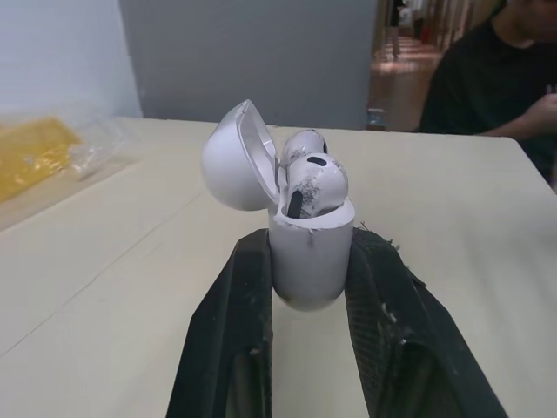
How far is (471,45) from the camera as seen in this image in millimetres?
899

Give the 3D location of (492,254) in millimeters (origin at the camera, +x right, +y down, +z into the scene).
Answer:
(171, 37, 271)

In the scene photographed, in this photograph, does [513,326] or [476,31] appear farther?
[476,31]

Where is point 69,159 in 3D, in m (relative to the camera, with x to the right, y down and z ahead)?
(-0.280, -0.064, 0.452)

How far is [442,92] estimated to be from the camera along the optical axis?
0.910 m

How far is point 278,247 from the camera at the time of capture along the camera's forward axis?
0.255ft

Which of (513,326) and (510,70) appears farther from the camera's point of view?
(510,70)

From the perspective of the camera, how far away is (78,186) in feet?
1.428

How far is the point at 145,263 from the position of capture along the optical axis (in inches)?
11.56

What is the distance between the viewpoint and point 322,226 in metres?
0.071

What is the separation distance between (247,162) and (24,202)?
0.448 m

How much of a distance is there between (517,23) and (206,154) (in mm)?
1049

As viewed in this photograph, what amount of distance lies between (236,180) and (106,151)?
45.4cm

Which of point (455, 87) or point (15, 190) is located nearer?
point (15, 190)

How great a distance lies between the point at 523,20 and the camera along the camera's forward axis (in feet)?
2.643

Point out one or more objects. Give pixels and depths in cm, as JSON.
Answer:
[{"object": "small glossy white earbud case", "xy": [310, 248], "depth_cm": 7.3}]

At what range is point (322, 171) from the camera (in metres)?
0.074

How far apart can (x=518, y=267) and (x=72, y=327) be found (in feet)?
1.074
